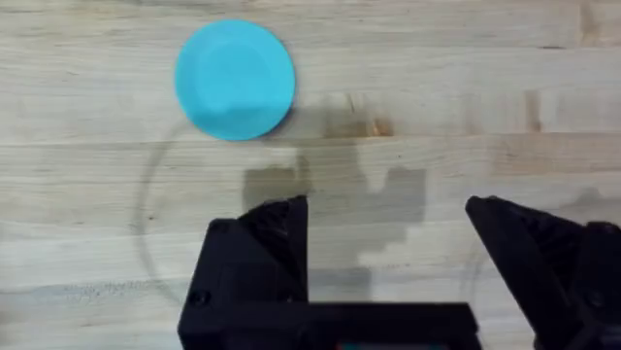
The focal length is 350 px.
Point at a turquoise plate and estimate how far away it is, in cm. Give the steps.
Location: (234, 80)
Edges: (175, 79), (295, 79)
Apparent size = 295 - 175 = 120 px
Real size ≈ 11.6 cm
Distance = focal length * real size / apparent size = 350 * 11.6 / 120 = 33.8 cm
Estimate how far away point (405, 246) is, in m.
0.381
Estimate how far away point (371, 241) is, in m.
0.377
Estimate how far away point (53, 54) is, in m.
0.334
